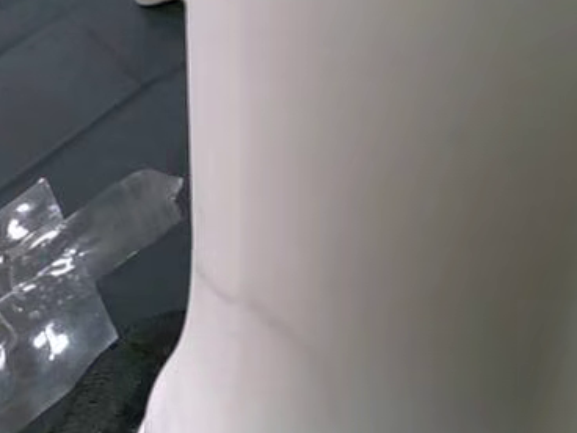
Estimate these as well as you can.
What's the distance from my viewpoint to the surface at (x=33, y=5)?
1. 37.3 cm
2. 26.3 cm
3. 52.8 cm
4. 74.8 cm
3. 52.8 cm
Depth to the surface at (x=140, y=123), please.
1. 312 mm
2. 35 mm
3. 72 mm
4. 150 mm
1. 312 mm
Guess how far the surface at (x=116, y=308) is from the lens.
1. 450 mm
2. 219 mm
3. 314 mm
2. 219 mm
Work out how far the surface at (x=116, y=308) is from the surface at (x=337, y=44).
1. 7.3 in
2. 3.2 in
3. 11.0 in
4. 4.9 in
1. 7.3 in
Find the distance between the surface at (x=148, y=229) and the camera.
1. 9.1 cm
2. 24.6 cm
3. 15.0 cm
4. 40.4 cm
2. 24.6 cm
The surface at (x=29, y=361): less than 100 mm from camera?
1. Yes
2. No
2. No
